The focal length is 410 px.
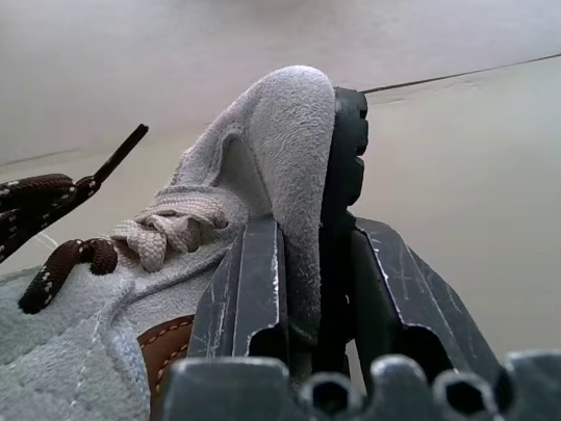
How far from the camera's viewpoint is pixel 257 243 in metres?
0.081

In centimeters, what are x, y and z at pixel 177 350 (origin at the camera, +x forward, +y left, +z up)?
(7.5, 1.9, -2.6)

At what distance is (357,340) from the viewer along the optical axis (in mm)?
78

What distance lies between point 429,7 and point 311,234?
18.7 cm

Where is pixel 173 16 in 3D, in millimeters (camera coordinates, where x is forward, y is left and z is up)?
(242, 63, 115)

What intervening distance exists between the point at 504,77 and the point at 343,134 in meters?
0.133

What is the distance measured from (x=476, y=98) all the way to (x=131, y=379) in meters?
0.173

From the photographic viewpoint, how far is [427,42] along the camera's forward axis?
7.90 inches

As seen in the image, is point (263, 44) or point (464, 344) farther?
point (263, 44)

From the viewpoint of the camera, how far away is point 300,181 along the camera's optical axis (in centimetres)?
8.5

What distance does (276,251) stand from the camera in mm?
78

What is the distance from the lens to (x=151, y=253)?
0.294ft

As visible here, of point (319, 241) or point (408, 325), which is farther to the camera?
point (319, 241)

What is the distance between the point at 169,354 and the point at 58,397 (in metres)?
0.018

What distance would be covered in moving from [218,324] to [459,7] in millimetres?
219

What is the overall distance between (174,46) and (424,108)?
13.8 centimetres

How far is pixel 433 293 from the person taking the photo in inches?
2.64

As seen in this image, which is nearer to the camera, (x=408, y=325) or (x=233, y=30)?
(x=408, y=325)

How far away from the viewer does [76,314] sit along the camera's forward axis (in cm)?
7.5

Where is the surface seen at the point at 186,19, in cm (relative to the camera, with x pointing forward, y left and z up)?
(23.8, 5.4, 11.1)

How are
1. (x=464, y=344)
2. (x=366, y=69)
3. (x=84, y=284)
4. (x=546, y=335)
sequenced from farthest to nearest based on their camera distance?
(x=366, y=69)
(x=546, y=335)
(x=84, y=284)
(x=464, y=344)

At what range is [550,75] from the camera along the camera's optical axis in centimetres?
17.9

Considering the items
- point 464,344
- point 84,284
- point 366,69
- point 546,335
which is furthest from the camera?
point 366,69
